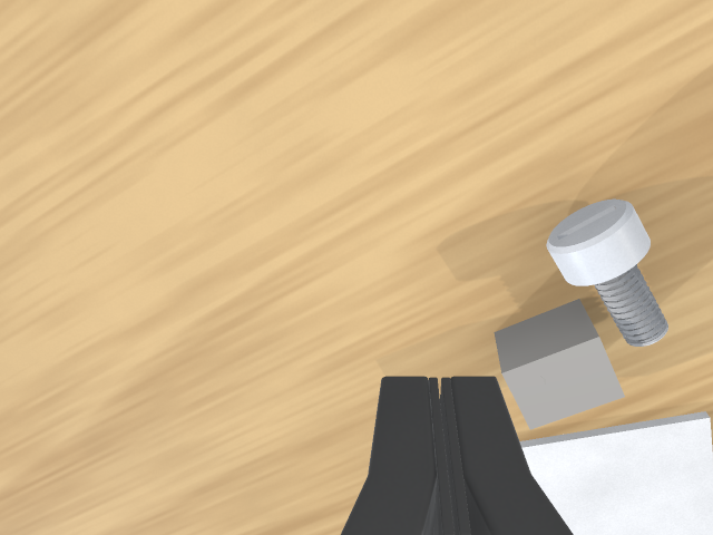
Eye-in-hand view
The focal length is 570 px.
### Can you estimate how far the bolt located at 606,254 is from the block located at 556,365?
0.043 m

### Report the depth value at the bolt located at 606,254.
0.174 m

### Which is further off, the block located at 556,365 or the tile located at 631,477?
the tile

### the depth at the point at 75,502?
0.288 m

### Which one is closer to the lens, the point at 342,453 or the point at 72,129, in this image?
the point at 72,129

### Roughly how far is the tile located at 631,477 from the point at 243,31 in the actual scene?
0.233 m

